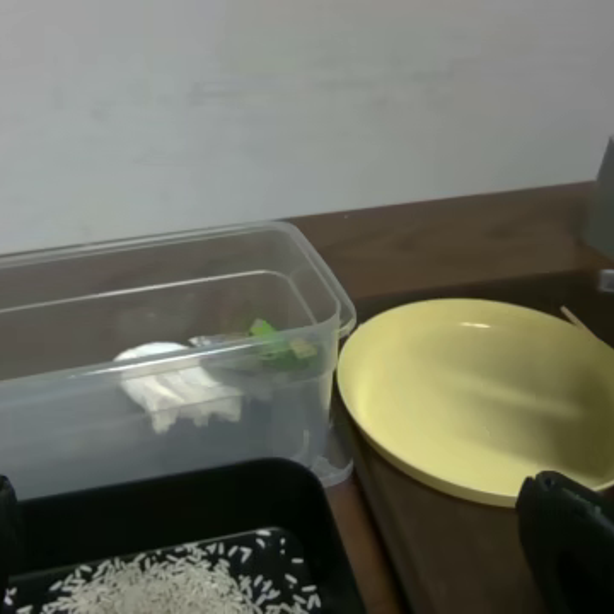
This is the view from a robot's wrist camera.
Q1. What is the projected distance from the fingertips to the black tray at pixel (207, 505) along the approach direction?
A1. 5.0 inches.

Q2. What is the projected distance from the fingertips to the white tissue at pixel (178, 393) along the approach direction?
A2. 5.6 inches.

Q3. up or down in the picture so the gripper points at the black tray at pixel (207, 505)
A3. Down.

Q4. The white tissue at pixel (178, 393) right of the gripper?
A4. No.

Q5. How far do I shift left or right to line up with the black tray at pixel (207, 505)?
A5. Left 1.1 inches.

